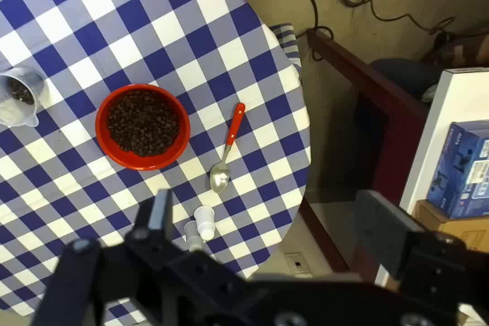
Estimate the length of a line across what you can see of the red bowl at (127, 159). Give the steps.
True size ≈ 16.3 cm
Opposite edges: (95, 127), (189, 127)
Size in pixels = 189 - 95 = 94 px
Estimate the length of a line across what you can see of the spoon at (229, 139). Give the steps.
True size ≈ 18.8 cm
Opposite edges: (215, 191), (240, 103)
Size in pixels = √((240 - 215)² + (191 - 103)²) = 91 px
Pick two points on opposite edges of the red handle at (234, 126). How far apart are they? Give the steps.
True size ≈ 8.6 cm
Opposite edges: (229, 145), (242, 103)
Size in pixels = √((242 - 229)² + (145 - 103)²) = 44 px
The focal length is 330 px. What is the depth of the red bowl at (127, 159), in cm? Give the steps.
Depth = focal length · true size / size in pixels = 330 · 16.3 / 94 = 57.2 cm
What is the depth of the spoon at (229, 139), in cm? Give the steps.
Depth = focal length · true size / size in pixels = 330 · 18.8 / 91 = 68.2 cm
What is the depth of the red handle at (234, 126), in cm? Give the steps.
Depth = focal length · true size / size in pixels = 330 · 8.6 / 44 = 64.5 cm
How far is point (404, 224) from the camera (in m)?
0.13
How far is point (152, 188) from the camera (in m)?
0.71
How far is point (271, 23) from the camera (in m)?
1.25
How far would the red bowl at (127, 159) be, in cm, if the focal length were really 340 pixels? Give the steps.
Depth = focal length · true size / size in pixels = 340 · 16.3 / 94 = 59.0 cm
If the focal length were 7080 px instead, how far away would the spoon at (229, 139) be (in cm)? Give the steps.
Depth = focal length · true size / size in pixels = 7080 · 18.8 / 91 = 1462.7 cm
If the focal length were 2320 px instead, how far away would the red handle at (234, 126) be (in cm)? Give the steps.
Depth = focal length · true size / size in pixels = 2320 · 8.6 / 44 = 453.5 cm
